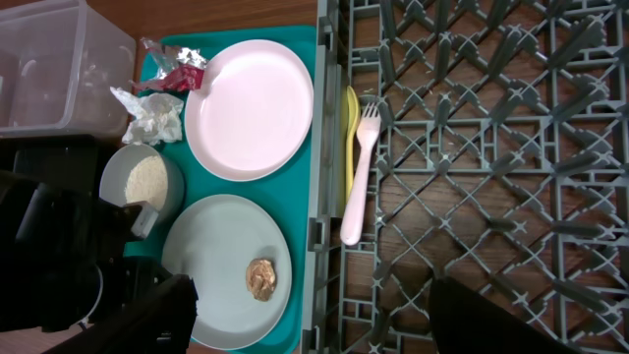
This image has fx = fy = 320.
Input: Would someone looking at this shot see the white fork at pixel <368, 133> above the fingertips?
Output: Yes.
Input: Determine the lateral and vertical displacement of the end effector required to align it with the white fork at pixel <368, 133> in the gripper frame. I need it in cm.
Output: Right by 5.8 centimetres and down by 2.9 centimetres.
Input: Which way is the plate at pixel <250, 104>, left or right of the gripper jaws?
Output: Left.
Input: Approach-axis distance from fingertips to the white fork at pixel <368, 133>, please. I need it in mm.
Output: Roughly 256 millimetres.
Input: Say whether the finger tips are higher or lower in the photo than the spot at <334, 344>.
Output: Higher.
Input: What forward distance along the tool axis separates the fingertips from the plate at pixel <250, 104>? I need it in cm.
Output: Roughly 35.4 centimetres.
